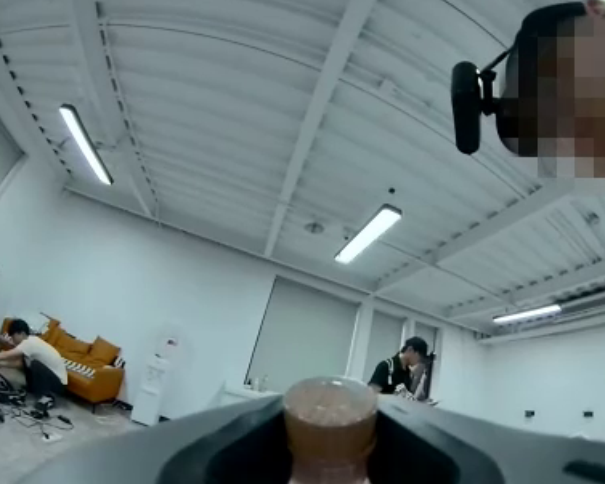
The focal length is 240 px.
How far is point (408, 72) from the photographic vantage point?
1251 millimetres

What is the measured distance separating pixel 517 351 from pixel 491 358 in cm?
61.4

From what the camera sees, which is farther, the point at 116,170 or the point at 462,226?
the point at 116,170

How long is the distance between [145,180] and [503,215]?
13.256 feet

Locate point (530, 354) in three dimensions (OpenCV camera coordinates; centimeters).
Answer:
(422.4, 195.9, 306.0)

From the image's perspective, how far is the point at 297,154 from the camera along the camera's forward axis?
1.870m

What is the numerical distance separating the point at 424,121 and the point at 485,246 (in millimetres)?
1709

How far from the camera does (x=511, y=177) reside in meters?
1.532

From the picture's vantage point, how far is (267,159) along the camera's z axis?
2227 mm

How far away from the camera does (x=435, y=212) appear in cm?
216.8

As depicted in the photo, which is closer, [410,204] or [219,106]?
[219,106]

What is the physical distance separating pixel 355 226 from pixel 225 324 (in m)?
2.191

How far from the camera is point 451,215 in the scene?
213.3 centimetres

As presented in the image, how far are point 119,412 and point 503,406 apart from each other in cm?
637.4

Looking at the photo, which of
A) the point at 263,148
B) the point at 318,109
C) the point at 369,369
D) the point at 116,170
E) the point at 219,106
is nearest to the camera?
the point at 318,109

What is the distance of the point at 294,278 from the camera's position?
379.1 cm

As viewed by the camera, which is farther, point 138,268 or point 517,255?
point 138,268

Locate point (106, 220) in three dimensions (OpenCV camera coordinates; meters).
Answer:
(-3.098, -0.437, 3.380)

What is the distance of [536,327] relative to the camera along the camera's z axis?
3.098m

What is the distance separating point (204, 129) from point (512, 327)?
19.279 ft

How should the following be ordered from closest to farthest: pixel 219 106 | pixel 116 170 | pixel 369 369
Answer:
pixel 219 106 < pixel 116 170 < pixel 369 369

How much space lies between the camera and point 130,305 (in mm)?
2978

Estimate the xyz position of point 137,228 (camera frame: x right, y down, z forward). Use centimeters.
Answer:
(-255.9, -27.7, 346.5)
